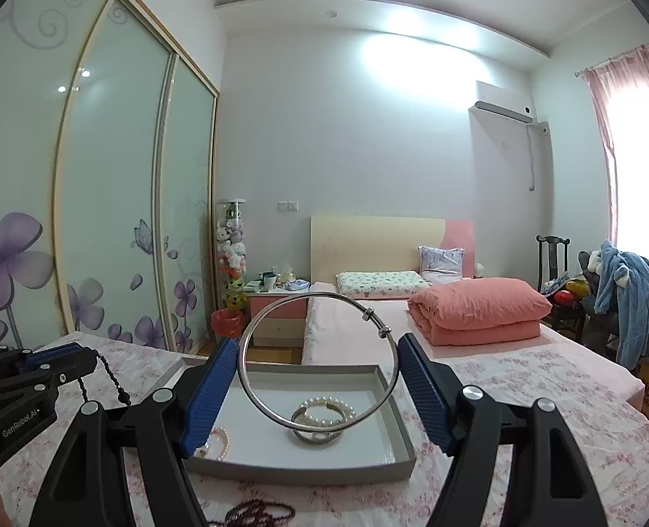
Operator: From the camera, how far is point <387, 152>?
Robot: 7.3 ft
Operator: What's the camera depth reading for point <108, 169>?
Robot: 3.1 ft
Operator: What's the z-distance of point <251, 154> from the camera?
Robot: 7.3 ft
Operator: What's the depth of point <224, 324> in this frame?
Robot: 6.3 ft
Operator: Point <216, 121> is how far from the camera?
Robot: 7.1 ft
